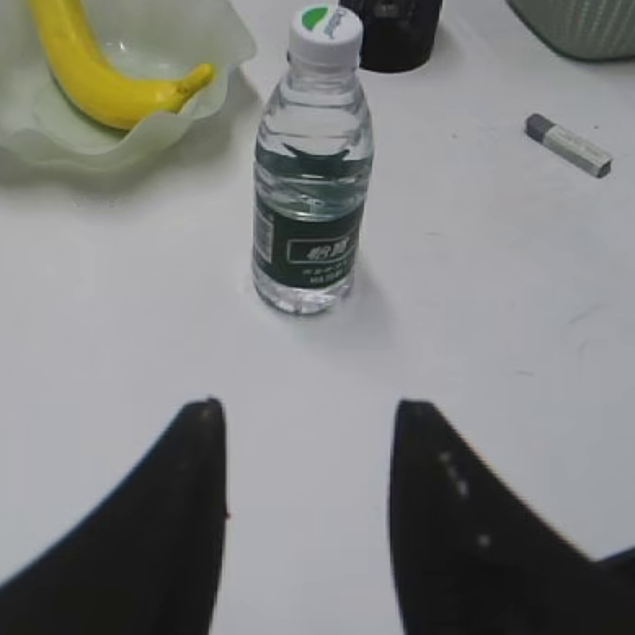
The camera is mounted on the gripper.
> In a straight line, how far is the bottle near 314,173 from the fingertips?
10.3 inches.
